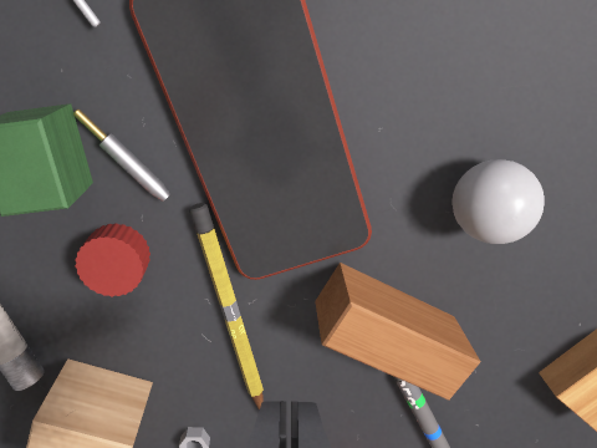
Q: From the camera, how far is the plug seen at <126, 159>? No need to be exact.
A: Maybe 0.24m.
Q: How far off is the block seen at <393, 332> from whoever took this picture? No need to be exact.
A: 0.25m or so.
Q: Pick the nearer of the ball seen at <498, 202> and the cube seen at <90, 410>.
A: The ball.
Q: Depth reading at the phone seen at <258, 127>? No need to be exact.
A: Depth: 0.24m.
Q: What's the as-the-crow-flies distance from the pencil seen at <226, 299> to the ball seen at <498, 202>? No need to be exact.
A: I get 0.14m.
